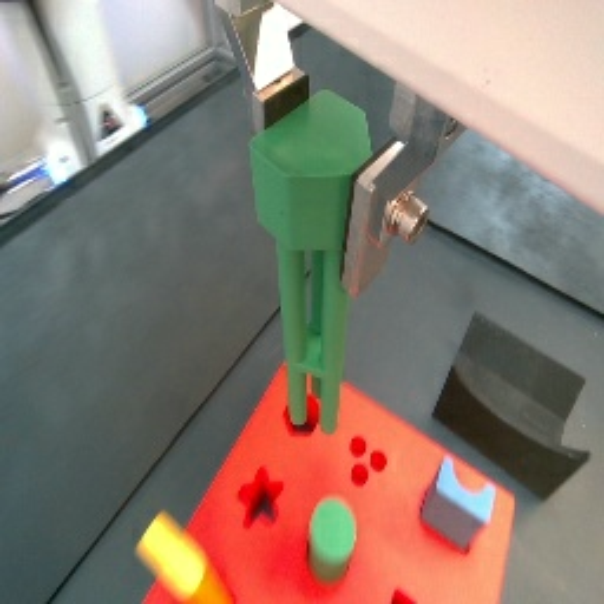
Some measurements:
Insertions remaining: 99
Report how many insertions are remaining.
99 insertions
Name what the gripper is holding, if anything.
A green peg with several prongs
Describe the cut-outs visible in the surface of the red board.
The red board has a star-shaped hole, a cluster of three small round holes and other openings.
Looking at this photo, what's the depth of the board at [397, 501]? In centimeters, please. Round it. Leave out the unit.
32
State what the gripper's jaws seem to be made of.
The jaws seem to be made of silvery metal.
